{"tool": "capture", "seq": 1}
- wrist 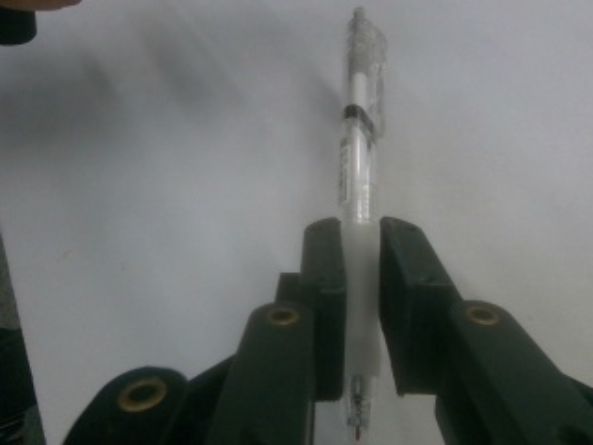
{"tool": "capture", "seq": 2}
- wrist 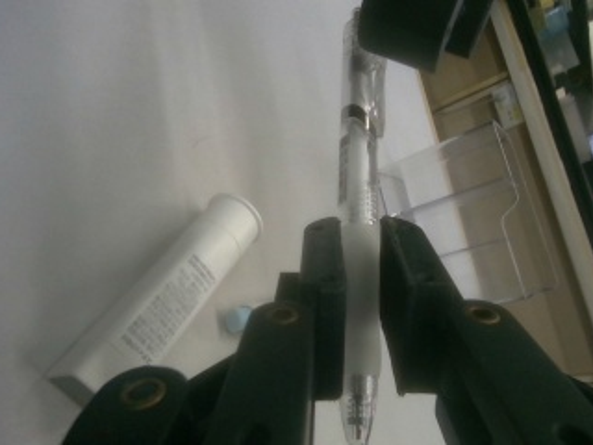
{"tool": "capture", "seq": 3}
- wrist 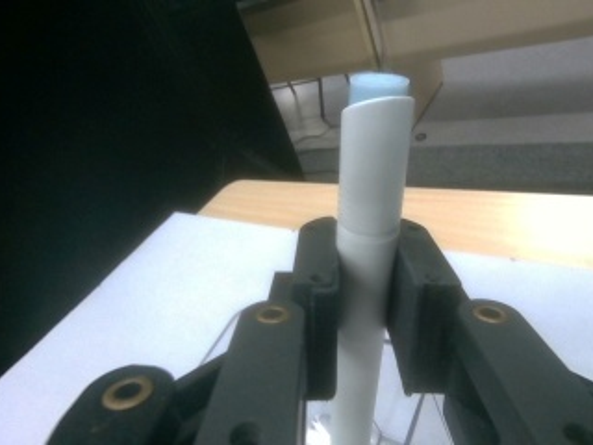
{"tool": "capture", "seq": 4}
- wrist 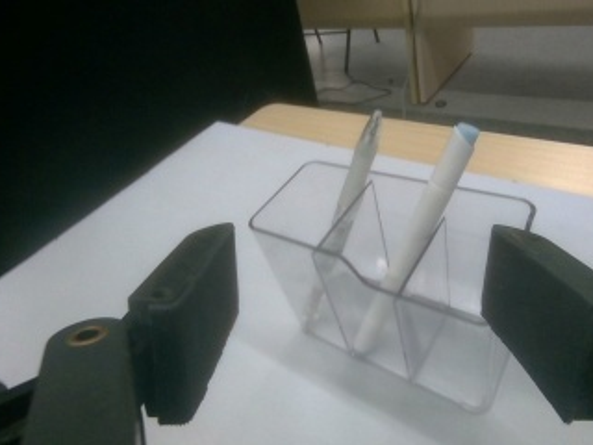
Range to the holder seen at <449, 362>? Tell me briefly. It's roughly 189 mm from the lens.
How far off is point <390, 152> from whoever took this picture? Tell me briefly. 444 mm, roughly.
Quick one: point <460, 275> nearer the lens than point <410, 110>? yes
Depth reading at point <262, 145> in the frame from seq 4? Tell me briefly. 486 mm.
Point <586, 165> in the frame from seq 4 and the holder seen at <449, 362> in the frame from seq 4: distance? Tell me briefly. 273 mm or so.
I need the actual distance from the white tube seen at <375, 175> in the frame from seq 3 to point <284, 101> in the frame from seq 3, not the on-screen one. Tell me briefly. Looks like 2639 mm.
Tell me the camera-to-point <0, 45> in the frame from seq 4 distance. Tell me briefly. It's about 959 mm away.
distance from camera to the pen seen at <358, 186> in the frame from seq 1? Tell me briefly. I'd say 94 mm.
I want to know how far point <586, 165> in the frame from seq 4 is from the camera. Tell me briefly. 346 mm from the camera.
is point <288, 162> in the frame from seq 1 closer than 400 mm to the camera yes
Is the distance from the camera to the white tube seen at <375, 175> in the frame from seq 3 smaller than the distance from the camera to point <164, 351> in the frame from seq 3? yes
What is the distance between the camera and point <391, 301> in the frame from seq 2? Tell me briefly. Looks like 79 mm.
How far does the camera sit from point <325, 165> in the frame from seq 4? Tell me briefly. Roughly 244 mm.
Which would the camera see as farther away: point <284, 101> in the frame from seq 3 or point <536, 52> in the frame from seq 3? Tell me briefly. Point <284, 101> in the frame from seq 3 is deeper.
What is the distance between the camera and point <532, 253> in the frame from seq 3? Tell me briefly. Depth: 291 mm.
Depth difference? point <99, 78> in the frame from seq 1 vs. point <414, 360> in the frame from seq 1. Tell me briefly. 123 mm more distance.
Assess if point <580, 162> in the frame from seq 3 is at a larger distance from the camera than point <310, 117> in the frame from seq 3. no
